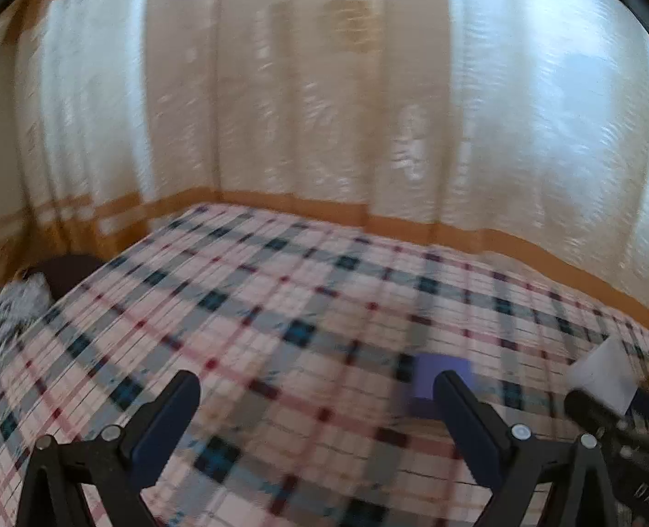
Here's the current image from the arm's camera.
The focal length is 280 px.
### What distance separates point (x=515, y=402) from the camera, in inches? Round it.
about 6 inches

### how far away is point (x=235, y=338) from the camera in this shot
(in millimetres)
about 193 millimetres

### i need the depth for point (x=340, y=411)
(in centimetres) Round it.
about 15 centimetres

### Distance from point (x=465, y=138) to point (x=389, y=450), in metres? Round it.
about 0.28 metres

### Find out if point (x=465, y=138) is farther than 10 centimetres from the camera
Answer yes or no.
yes

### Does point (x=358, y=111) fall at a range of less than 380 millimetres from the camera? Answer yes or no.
yes

